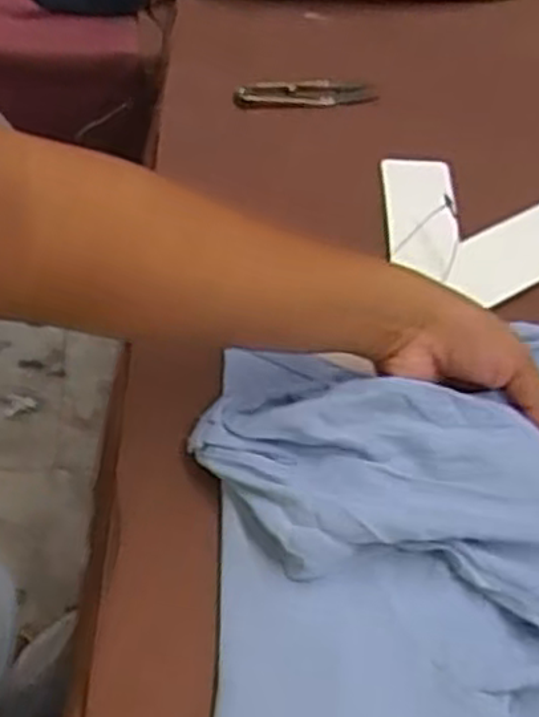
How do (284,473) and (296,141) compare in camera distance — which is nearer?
(284,473)

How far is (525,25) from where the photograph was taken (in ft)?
2.281

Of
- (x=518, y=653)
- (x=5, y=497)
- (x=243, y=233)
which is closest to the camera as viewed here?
(x=243, y=233)

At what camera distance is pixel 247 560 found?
0.456m

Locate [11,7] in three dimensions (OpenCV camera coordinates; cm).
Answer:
(-19.9, -27.1, 64.2)

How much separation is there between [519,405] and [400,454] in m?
0.074

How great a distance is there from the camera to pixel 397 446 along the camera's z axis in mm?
461

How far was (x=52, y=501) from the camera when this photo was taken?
1.347 metres

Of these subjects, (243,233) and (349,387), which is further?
(349,387)

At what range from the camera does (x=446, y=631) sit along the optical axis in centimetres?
43.5

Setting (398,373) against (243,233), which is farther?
(398,373)

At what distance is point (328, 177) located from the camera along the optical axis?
0.626 meters

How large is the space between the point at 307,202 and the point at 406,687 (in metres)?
0.348

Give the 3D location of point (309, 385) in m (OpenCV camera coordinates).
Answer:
(0.022, 0.015, 0.485)

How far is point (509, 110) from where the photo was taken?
630 millimetres

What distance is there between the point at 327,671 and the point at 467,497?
0.112 m

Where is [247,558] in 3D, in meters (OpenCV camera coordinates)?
(-0.012, 0.103, 0.456)

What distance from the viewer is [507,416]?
47.9cm

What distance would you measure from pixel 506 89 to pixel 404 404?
0.994 feet

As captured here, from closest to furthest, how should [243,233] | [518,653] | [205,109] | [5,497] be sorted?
[243,233]
[518,653]
[205,109]
[5,497]

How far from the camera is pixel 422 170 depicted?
1.999 feet

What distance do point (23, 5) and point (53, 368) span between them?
2.828 feet

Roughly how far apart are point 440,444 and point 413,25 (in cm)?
37.0
